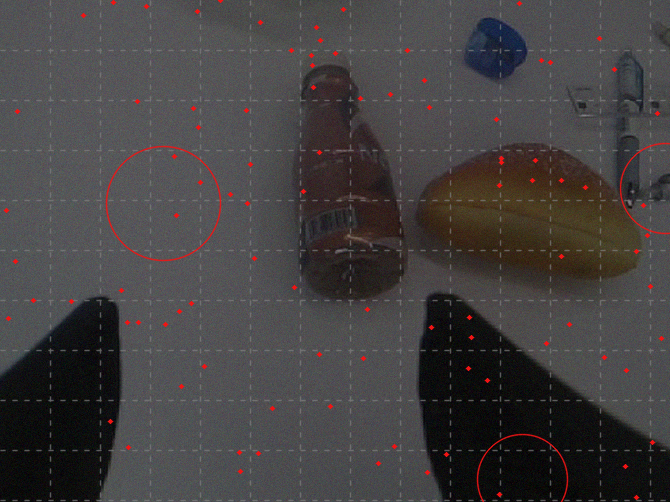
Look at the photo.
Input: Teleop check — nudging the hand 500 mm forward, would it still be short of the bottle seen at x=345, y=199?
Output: no
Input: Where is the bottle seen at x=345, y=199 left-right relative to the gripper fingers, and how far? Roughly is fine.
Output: Close to 42 mm right.
